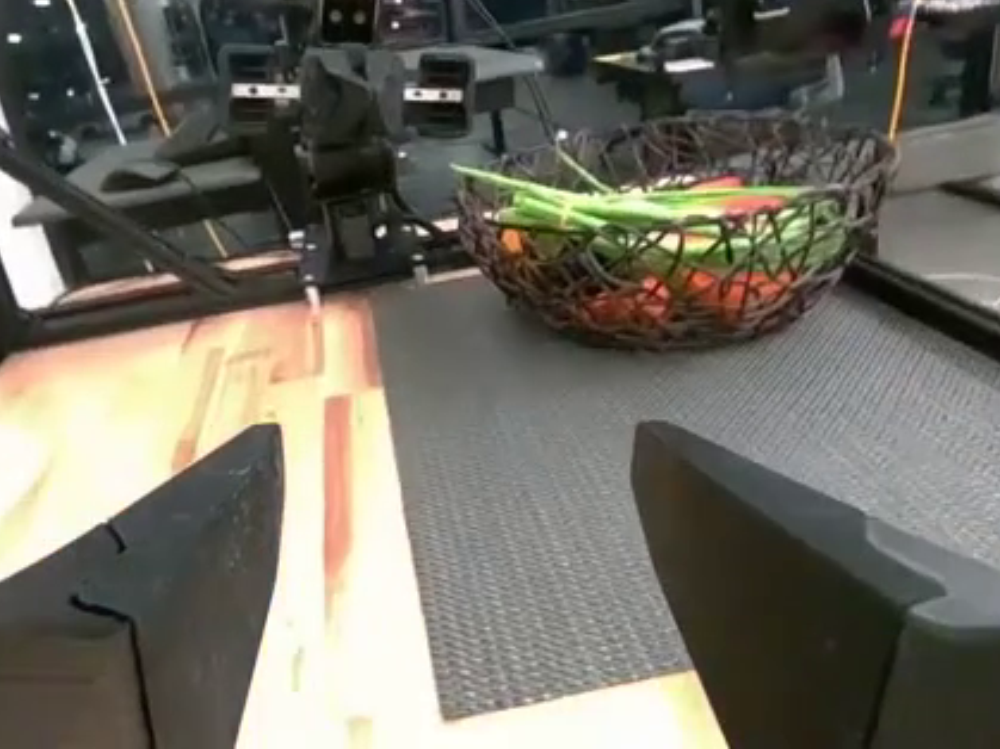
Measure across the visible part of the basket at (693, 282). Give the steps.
True span ≈ 26.7 cm
Opposite edges: (467, 248), (876, 217)
Span in pixels = √((876 − 467)² + (248 − 217)²) = 410 px
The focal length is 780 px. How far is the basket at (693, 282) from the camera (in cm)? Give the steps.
Depth = focal length × true span ÷ span in pixels = 780 × 26.7 ÷ 410 = 50.8 cm
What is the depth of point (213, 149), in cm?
121.0
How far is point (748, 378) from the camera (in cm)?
48.6
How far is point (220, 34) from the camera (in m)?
3.612
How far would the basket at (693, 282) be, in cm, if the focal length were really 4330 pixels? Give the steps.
Depth = focal length × true span ÷ span in pixels = 4330 × 26.7 ÷ 410 = 282.0 cm
